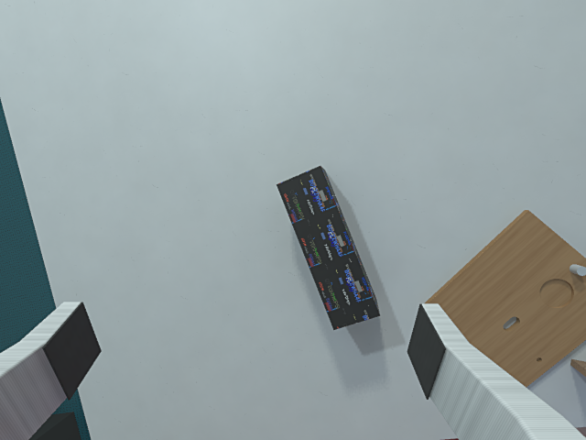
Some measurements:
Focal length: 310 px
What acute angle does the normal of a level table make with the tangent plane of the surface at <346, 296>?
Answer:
about 90°
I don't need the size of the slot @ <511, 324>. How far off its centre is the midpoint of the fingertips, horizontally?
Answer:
about 24 cm
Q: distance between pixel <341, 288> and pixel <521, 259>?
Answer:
about 21 cm
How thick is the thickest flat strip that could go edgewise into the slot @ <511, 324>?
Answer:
about 1 cm
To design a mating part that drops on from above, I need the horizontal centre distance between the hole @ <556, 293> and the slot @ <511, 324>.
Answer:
about 6 cm
